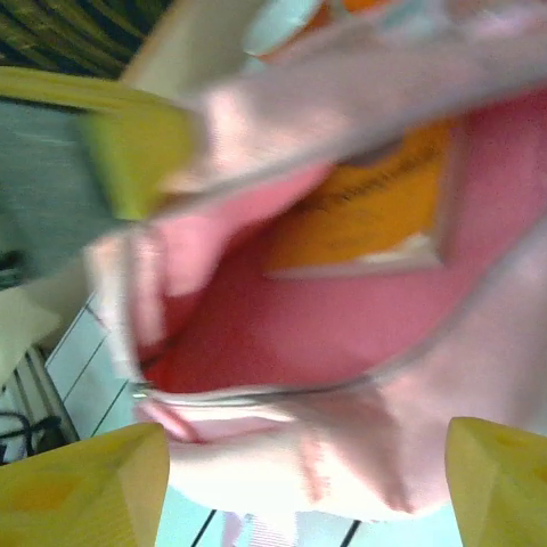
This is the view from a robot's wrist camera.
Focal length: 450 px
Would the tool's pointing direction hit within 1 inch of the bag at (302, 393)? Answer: no
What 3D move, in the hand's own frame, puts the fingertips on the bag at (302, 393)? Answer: right by 0.2 cm, down by 6.2 cm, forward by 8.8 cm
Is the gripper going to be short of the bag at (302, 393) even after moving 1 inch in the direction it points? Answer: yes
